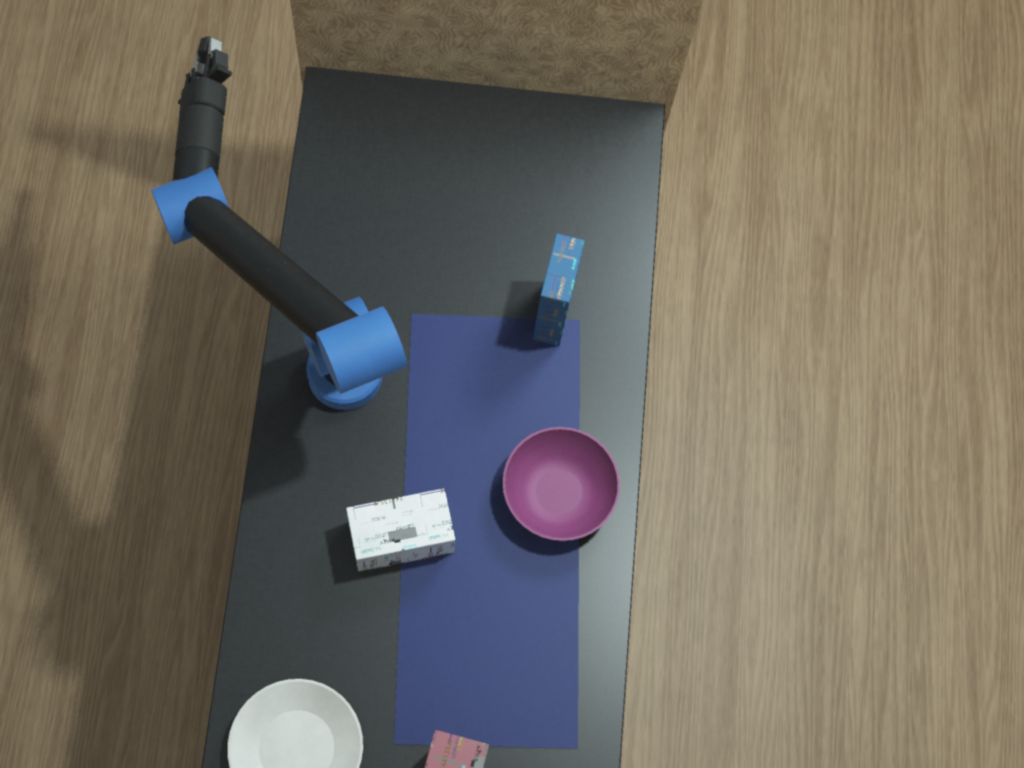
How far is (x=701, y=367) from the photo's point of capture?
293.5cm

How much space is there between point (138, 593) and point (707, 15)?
1512 millimetres

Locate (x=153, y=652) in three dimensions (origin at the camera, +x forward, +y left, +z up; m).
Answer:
(2.724, 0.591, -0.443)

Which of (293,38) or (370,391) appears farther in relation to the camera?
(293,38)

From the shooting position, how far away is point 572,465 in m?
2.18

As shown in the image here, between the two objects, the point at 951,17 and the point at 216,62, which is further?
the point at 951,17

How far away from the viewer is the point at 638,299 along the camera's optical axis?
2.27 metres

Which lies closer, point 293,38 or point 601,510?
point 601,510

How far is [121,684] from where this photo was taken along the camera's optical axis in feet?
8.87

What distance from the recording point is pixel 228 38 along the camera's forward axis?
122.11 inches

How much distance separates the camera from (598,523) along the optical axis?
83.71 inches

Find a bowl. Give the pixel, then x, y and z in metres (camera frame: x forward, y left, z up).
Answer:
(561, 483), at (2.174, -0.065, -0.131)

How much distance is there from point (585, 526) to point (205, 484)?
0.92 meters

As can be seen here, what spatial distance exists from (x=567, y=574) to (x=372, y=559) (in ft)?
0.84

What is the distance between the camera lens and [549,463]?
2181 mm

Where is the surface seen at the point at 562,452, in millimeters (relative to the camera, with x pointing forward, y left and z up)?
(2179, -67, -90)

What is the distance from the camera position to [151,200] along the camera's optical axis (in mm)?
2986

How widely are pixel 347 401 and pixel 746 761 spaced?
1.01 meters
